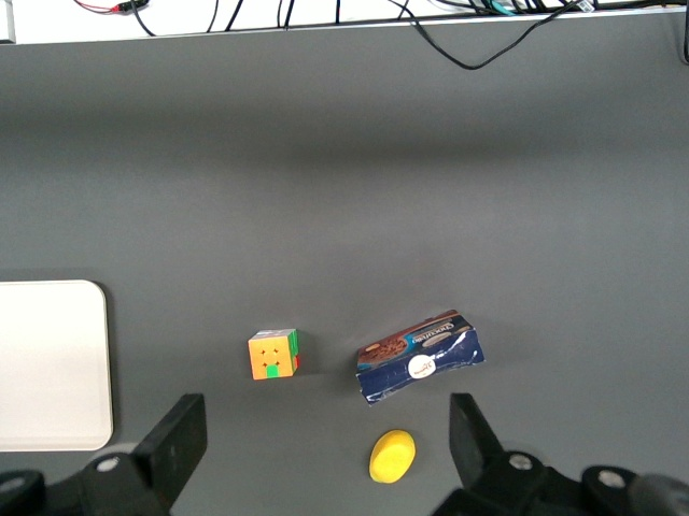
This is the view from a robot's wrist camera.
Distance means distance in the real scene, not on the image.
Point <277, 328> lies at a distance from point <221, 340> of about 0.086 meters.
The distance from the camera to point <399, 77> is 0.610 meters.
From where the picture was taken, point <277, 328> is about 0.635 meters away.
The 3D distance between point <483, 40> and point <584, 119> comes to 0.181 meters.
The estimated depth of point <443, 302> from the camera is 0.625 meters.
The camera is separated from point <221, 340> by 0.637 meters.
